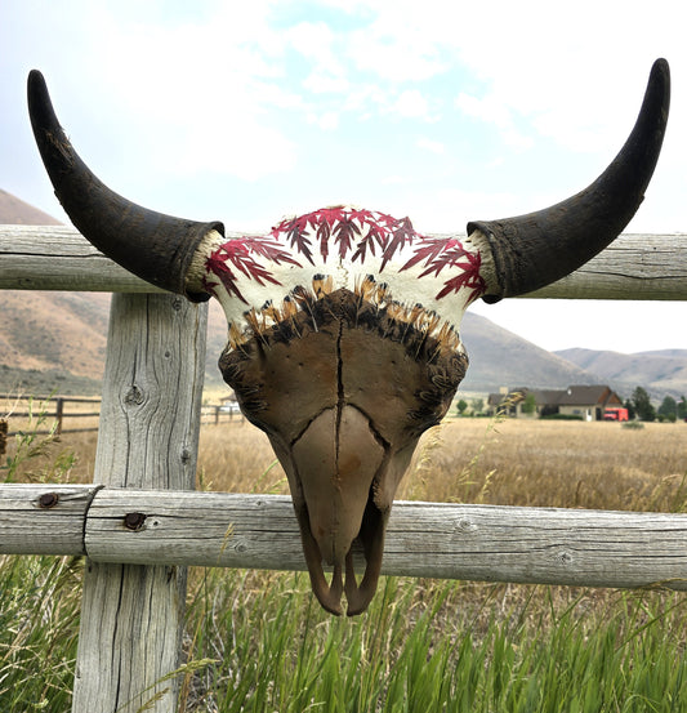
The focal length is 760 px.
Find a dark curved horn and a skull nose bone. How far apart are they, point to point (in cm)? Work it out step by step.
Dark curved horn: pixel (584, 212), depth ≈ 84.1 cm
Skull nose bone: pixel (337, 476), depth ≈ 78.8 cm
Gap across the image ≈ 39.4 cm
Depth gap = 84.1 - 78.8 = 5.3 cm
Total distance = √(gap across the image² + depth gap²) = √(39.4² + 5.3²) = 39.8 cm
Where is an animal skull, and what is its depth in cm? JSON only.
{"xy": [348, 322], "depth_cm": 81.8}
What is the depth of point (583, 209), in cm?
84.1
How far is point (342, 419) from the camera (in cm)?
80.3
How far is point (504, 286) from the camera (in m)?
0.896
